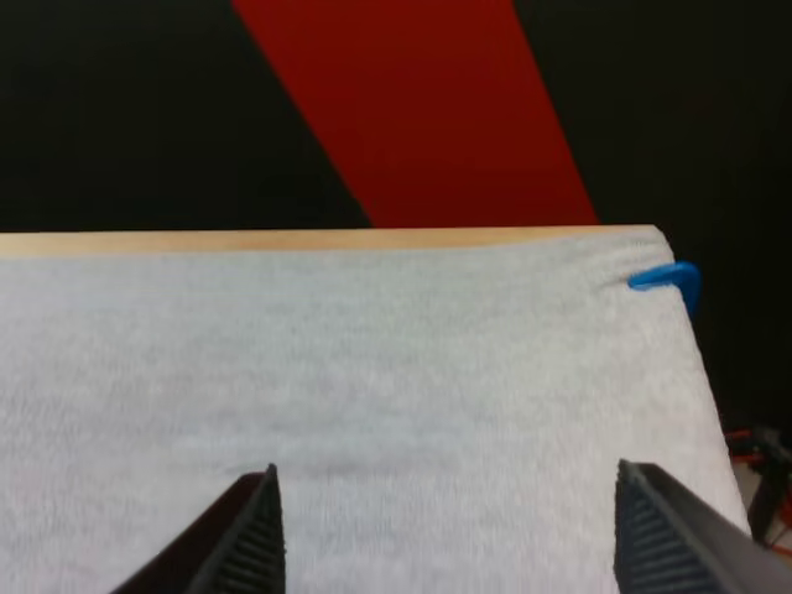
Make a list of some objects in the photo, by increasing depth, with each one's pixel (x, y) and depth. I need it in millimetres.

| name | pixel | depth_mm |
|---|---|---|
| white cloth | [456, 420] | 516 |
| blue plastic clip | [686, 276] | 609 |

